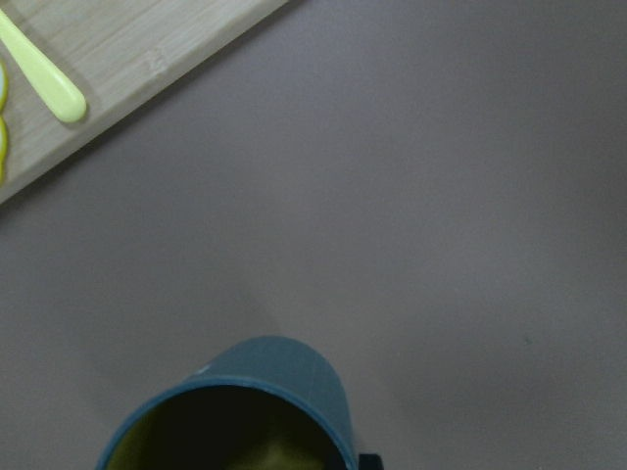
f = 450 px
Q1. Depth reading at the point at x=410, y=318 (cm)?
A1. The point at x=410, y=318 appears at a camera distance of 29.0 centimetres.

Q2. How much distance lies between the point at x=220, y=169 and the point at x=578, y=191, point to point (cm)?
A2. The direct distance between the point at x=220, y=169 and the point at x=578, y=191 works out to 22.8 centimetres.

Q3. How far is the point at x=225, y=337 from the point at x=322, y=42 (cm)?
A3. As the crow flies, the point at x=225, y=337 to the point at x=322, y=42 is 20.4 centimetres.

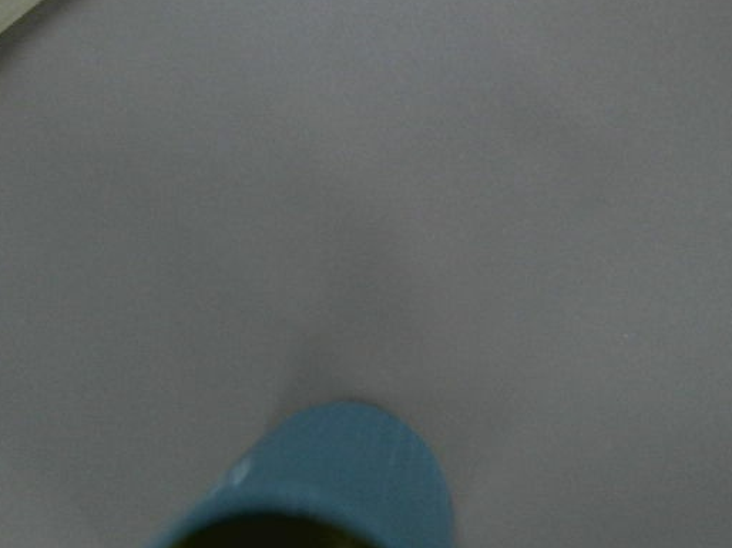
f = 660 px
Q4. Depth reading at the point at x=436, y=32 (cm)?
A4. The point at x=436, y=32 appears at a camera distance of 24.1 centimetres.

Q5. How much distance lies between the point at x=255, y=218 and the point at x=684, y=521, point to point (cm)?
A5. The direct distance between the point at x=255, y=218 and the point at x=684, y=521 works out to 19.2 centimetres.

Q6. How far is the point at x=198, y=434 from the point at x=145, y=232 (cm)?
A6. As the crow flies, the point at x=198, y=434 to the point at x=145, y=232 is 8.0 centimetres.

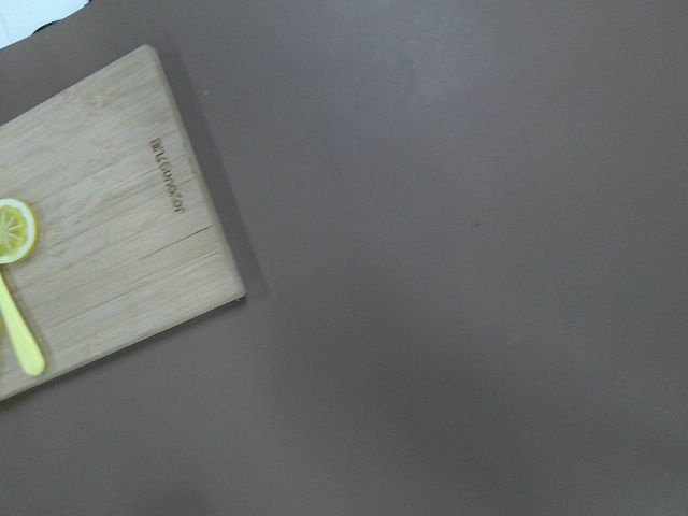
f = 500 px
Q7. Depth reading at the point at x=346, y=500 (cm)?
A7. The point at x=346, y=500 appears at a camera distance of 41.0 centimetres.

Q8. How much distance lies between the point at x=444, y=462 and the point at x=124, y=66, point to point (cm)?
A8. The direct distance between the point at x=444, y=462 and the point at x=124, y=66 works out to 43.7 centimetres.

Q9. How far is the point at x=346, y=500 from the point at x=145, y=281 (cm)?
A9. As the crow flies, the point at x=346, y=500 to the point at x=145, y=281 is 25.2 centimetres.

